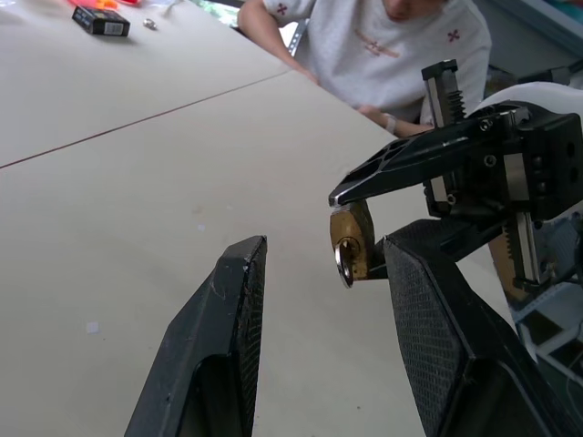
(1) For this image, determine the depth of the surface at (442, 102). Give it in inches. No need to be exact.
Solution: Depth: 7 in.
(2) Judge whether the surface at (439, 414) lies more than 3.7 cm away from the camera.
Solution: yes
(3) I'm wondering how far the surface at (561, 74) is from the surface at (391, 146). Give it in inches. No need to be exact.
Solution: I'd say 4 in.
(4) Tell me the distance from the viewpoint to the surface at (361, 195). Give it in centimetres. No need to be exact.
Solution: Roughly 12 cm from the viewpoint.
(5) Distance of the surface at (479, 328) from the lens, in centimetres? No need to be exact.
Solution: 6 cm, roughly.
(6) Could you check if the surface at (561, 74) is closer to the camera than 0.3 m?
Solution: yes
